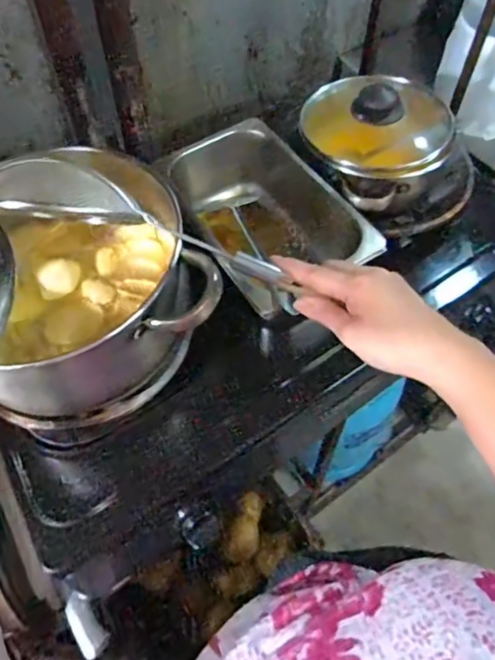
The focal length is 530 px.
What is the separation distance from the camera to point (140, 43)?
69.3cm

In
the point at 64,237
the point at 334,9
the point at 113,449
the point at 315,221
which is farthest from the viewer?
the point at 334,9

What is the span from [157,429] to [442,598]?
1.600 ft

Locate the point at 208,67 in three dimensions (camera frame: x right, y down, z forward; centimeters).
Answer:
(-6.4, -43.4, 81.4)

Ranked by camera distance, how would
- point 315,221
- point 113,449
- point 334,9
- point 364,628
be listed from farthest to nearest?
point 334,9, point 113,449, point 315,221, point 364,628

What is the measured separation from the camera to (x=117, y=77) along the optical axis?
71.5 cm

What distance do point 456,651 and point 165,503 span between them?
511mm

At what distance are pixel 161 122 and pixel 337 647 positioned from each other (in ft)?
2.471

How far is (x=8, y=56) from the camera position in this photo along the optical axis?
1.985ft

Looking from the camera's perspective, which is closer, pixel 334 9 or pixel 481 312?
pixel 481 312

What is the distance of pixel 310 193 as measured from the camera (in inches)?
24.39

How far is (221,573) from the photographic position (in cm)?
86.7

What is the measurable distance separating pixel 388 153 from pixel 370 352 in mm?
380

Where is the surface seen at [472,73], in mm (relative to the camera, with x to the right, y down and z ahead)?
(349, -397, 777)

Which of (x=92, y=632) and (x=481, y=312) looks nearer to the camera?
(x=92, y=632)

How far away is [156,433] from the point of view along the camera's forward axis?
72.1 cm

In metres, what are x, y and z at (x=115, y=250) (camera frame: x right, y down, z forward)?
(-0.143, -0.087, 0.558)

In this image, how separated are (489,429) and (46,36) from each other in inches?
25.42

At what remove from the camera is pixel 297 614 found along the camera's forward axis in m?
0.383

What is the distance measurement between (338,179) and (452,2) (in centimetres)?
53.3

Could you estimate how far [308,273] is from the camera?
426mm

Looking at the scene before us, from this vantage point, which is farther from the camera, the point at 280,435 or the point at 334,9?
the point at 334,9

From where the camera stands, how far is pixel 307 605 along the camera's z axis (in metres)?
0.388
